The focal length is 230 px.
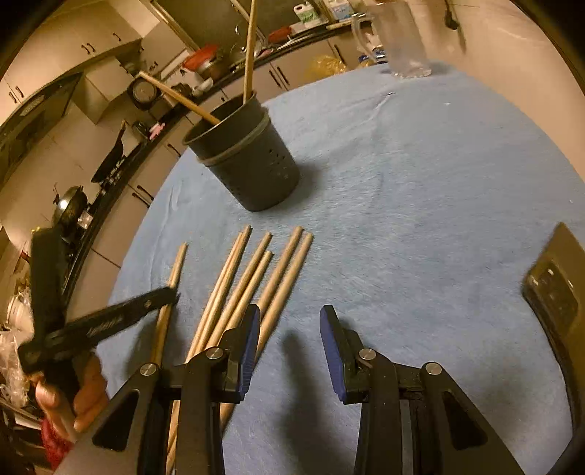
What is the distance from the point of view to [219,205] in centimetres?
27.4

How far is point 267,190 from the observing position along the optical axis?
0.203 metres

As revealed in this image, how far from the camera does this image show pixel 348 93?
11.56 inches

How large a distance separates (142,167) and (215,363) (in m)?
1.294

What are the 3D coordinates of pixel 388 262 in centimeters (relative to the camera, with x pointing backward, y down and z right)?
(-13.5, 0.7, 6.5)

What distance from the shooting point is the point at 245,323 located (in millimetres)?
101

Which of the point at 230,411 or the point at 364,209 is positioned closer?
the point at 230,411

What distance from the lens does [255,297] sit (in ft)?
0.563

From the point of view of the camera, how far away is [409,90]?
230 millimetres

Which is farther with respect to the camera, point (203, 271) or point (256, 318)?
point (203, 271)

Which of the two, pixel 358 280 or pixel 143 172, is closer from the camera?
pixel 358 280

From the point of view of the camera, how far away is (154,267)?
0.281 metres

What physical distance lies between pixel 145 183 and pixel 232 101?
1.105 metres

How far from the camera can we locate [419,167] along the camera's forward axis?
15.9cm

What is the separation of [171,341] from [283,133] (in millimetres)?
310

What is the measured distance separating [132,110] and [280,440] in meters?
2.261

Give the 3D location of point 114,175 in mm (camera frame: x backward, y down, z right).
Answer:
(-1010, -471, -1061)
